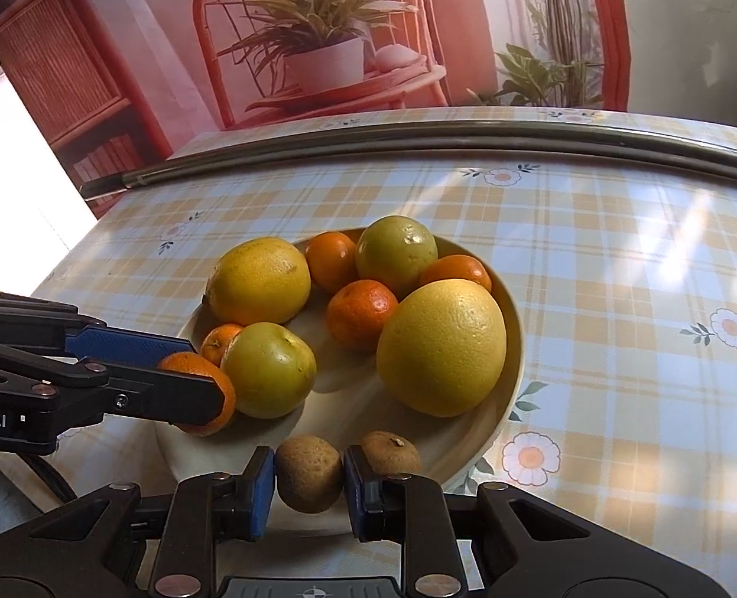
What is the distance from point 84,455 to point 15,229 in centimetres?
113.2

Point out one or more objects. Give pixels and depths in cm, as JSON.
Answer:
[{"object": "potted plant", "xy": [324, 54], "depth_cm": 67.9}, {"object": "big yellow fruit", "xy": [442, 349], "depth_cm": 17.6}, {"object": "small brown fruit", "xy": [309, 473], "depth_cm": 11.8}, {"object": "yellow-green fruit", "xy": [270, 369], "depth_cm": 19.3}]

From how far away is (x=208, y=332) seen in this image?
0.841 feet

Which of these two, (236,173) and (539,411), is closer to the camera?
(539,411)

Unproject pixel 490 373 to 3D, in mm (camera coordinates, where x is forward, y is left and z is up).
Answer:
(177, -51, -30)

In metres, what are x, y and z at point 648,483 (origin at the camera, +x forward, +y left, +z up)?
(0.155, -0.128, -0.075)

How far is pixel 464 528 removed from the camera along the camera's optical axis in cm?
8.3

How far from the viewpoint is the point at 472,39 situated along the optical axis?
730 mm

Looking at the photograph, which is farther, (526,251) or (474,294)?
(526,251)

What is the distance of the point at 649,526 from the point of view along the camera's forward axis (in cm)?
14.1

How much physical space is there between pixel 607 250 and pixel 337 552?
243mm

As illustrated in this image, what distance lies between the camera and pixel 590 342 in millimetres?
216

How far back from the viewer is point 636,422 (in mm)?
177

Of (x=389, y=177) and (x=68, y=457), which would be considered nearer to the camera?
(x=68, y=457)

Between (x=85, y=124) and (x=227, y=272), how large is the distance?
24.90 inches

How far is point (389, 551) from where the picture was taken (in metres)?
0.161

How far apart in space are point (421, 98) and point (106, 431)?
765 millimetres

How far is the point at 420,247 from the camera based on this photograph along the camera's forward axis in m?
0.239
